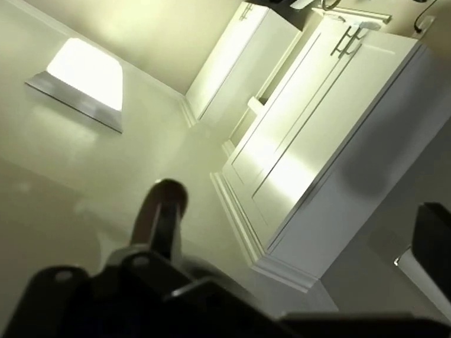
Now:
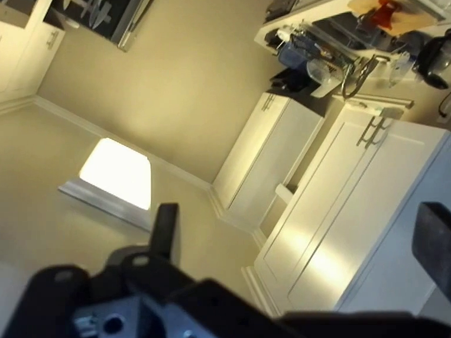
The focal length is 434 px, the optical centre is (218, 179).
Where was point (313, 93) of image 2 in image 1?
[293, 5]
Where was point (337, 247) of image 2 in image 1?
[300, 156]
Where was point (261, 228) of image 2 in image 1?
[231, 139]
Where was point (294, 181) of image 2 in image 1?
[266, 94]
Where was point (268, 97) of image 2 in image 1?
[246, 6]
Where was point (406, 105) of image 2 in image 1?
[384, 20]
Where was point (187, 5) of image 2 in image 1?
out of view
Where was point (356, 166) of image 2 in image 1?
[328, 77]
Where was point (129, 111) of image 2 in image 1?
[99, 12]
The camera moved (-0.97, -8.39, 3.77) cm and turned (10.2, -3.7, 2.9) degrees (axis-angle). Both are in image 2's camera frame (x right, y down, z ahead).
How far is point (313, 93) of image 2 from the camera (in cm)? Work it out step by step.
Same point in image 1: (293, 5)
Lens distortion: small
With the camera's turn undone = (293, 5) rotated by (-10.2, 3.7, -2.9) degrees = (311, 84)
Shift in y = 84 - 93 = -9 px, too small to triangulate
Depth by eye ≈ 326.2 cm
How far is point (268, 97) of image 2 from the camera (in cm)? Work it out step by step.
Same point in image 1: (246, 6)
Lens distortion: small
With the camera's turn undone = (246, 6) rotated by (-10.2, 3.7, -2.9) degrees = (266, 88)
Shift in y = 88 - 97 = -9 px, too small to triangulate
Depth by eye ≈ 369.1 cm
